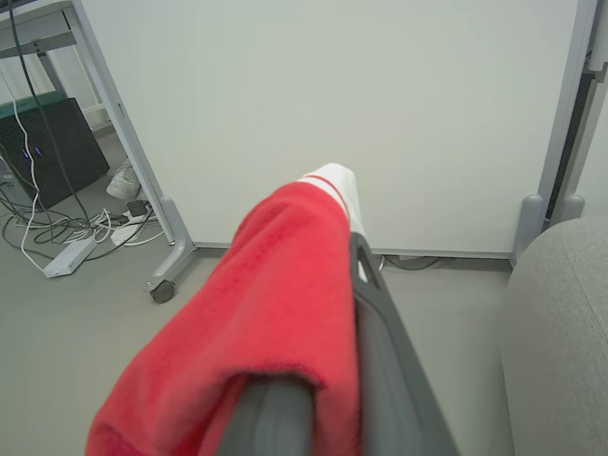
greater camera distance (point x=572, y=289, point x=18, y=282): point x=18, y=282
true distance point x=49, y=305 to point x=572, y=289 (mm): 1293
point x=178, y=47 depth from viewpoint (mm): 671
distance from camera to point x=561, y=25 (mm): 439
